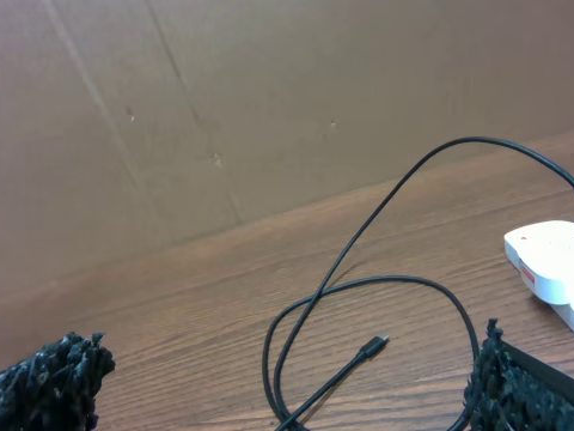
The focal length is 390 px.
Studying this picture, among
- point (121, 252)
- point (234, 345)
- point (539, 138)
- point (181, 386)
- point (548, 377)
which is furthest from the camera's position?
point (121, 252)

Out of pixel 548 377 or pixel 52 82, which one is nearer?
pixel 548 377

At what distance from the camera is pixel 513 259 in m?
0.34

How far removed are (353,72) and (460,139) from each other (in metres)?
0.18

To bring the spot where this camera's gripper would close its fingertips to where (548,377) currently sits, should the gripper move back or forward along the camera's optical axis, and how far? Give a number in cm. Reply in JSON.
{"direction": "back", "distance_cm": 2.4}

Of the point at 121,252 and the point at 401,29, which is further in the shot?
the point at 121,252

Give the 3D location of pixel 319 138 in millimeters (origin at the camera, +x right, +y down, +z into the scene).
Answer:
(51, -118, 594)

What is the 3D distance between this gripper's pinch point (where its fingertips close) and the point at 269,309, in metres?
0.34

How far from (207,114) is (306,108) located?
0.15 meters

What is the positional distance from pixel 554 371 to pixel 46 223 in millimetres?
789

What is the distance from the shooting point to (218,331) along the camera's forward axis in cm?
42.6

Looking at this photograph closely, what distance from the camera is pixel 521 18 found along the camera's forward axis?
0.50 metres

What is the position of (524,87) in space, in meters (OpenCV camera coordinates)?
(0.335, -0.180, 0.539)

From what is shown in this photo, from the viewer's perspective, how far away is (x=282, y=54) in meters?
0.55

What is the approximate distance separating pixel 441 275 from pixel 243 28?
1.363 ft

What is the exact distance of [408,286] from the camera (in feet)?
1.25

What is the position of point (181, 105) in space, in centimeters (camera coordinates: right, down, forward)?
(-16.1, -16.7, 59.1)

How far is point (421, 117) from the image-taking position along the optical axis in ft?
1.87

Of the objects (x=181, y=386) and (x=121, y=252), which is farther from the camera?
(x=121, y=252)

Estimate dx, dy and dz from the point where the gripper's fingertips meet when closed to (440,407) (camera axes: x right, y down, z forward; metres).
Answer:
(0.105, 0.097, 0.169)

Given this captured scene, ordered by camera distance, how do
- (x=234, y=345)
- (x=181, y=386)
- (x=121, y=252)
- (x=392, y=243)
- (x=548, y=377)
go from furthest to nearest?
(x=121, y=252)
(x=392, y=243)
(x=234, y=345)
(x=181, y=386)
(x=548, y=377)

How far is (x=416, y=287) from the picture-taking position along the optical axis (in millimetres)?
375

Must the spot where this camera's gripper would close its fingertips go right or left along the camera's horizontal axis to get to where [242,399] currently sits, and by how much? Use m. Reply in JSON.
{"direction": "left", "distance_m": 0.038}

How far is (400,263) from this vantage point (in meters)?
0.42

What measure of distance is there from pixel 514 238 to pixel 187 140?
47.1cm

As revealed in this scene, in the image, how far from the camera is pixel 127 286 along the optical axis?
60.5 centimetres

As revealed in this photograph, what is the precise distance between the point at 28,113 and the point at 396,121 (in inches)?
22.63
